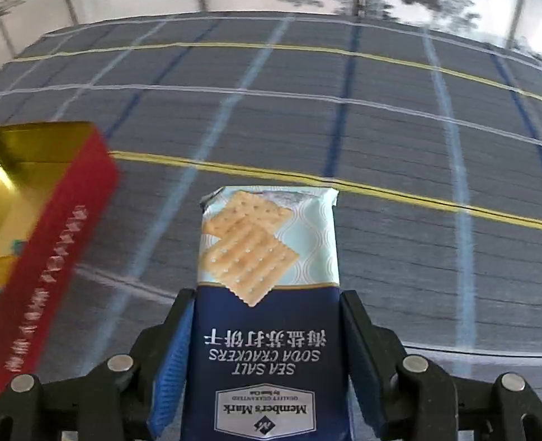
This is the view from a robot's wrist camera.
Q: What's the range from the camera to the point at (x=441, y=211), in cm? Just the number.
A: 22.0
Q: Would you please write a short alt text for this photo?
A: A gripper holds a packet with crackers pictured on it above a dark plaid surface.
Q: Along the viewing direction, how far away is the soda cracker packet at (x=268, y=317), in cm? Just the number.
A: 10.7
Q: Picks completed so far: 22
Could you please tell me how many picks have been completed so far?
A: So far, 22 picks have been completed.
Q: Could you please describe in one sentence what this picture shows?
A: Two dark gripper fingers are on either side of a navy and pale blue packet over a dark grey surface with blue, white and yellow lines, with an item beside them on the left.
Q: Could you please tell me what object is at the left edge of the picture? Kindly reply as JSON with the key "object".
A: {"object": "red box with a shiny gold interior"}
Q: Estimate the distance between the camera and the spot at pixel (x=449, y=106). Report lengths in cm. Just the number.
A: 29.6
Q: The spot at pixel (x=109, y=289) or the spot at pixel (x=286, y=240): which one is nearer the camera?
A: spot at pixel (x=286, y=240)
